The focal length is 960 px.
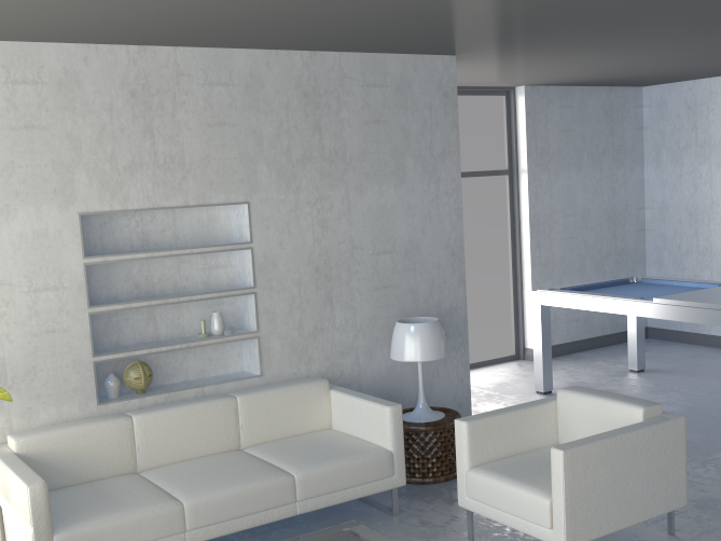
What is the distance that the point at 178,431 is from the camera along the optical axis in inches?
194

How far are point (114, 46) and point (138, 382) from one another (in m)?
1.73

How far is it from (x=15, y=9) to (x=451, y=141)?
2.93m

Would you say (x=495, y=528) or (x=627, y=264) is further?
(x=627, y=264)

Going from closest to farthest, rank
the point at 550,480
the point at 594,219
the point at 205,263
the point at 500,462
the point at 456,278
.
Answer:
the point at 550,480 < the point at 500,462 < the point at 205,263 < the point at 456,278 < the point at 594,219

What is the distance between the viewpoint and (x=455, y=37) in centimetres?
522

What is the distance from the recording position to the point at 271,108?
5387 millimetres

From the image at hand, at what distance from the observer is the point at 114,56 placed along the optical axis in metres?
4.92

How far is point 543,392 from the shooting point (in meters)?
7.43

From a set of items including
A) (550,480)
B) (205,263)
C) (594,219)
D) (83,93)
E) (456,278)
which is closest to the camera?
(550,480)

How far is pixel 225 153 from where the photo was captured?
526cm

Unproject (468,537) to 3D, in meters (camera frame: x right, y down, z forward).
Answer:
(0.52, 1.30, 4.59)

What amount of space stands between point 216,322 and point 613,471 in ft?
7.74

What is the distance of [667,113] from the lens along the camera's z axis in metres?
9.09

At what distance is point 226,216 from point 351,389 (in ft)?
4.18

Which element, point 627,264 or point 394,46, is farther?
point 627,264

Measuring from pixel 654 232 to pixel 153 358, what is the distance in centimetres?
578

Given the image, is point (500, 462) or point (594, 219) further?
point (594, 219)

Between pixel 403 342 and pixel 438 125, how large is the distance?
144cm

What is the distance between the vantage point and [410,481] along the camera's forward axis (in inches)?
215

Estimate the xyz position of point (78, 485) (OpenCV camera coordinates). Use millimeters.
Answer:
(-1358, 1037, 4645)

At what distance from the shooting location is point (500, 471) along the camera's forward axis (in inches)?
173

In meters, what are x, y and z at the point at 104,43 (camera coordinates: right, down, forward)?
(-1.27, -1.13, 4.86)
